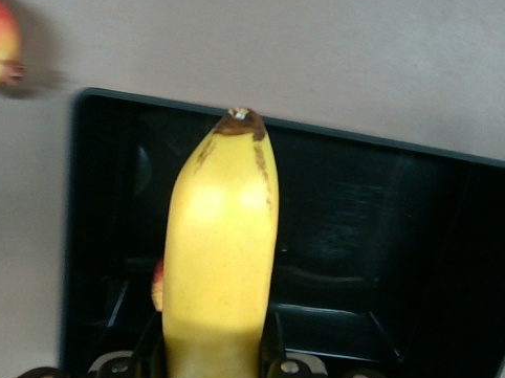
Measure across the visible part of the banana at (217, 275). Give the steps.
Physical size: about 3.6 cm
Edge pixels: (163, 271), (270, 280)
Size in the image = sqrt((270 - 163)^2 + (280 - 271)^2) = 107 px
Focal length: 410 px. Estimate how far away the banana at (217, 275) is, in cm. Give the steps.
Distance from the camera = focal length * physical size / size in the image = 410 * 3.6 / 107 = 13.8 cm
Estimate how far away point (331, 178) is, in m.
0.35
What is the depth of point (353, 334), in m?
0.40
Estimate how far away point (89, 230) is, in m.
0.29
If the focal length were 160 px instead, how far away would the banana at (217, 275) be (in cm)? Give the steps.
Distance from the camera = focal length * physical size / size in the image = 160 * 3.6 / 107 = 5.4 cm
